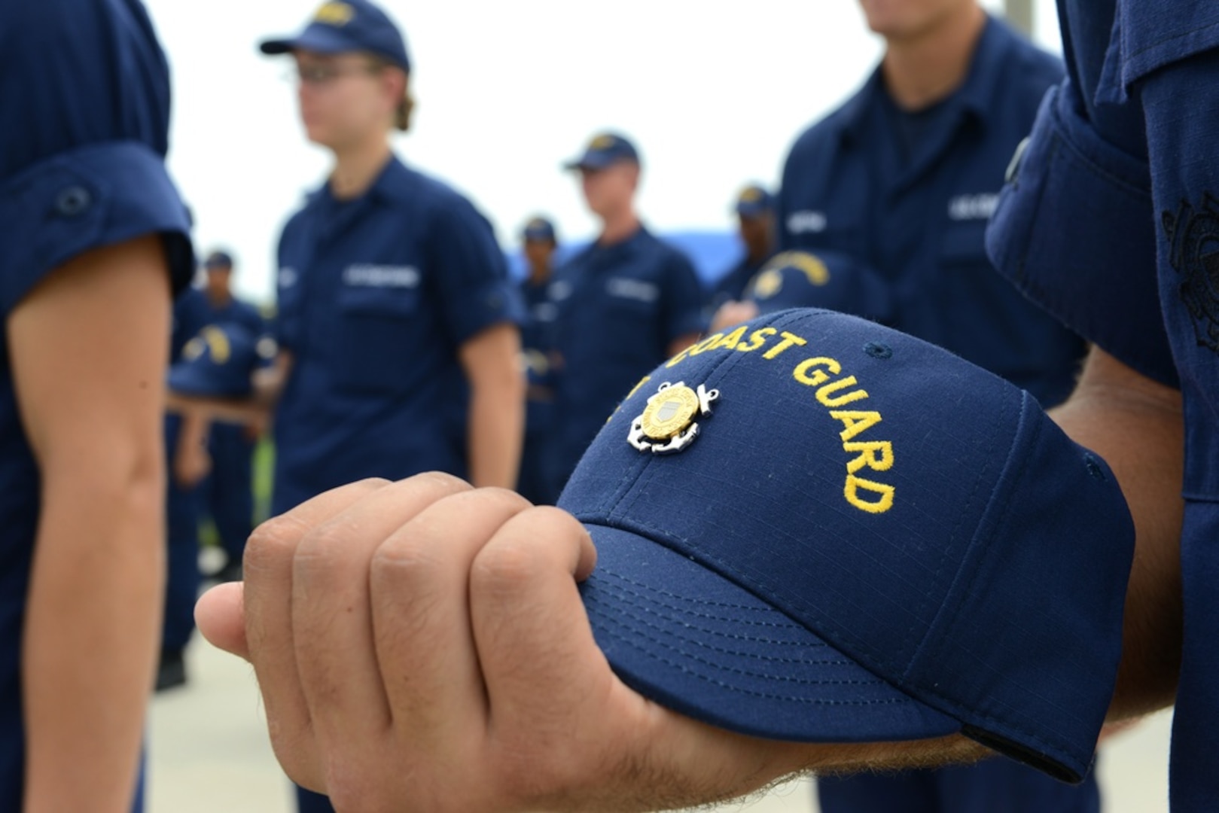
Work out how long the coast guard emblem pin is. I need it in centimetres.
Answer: About 3.6 cm.
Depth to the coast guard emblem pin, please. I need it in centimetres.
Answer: About 75.5 cm.
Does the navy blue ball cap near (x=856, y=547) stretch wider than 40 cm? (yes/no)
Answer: No.
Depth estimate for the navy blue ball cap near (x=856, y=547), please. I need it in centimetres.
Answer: About 72.5 cm.
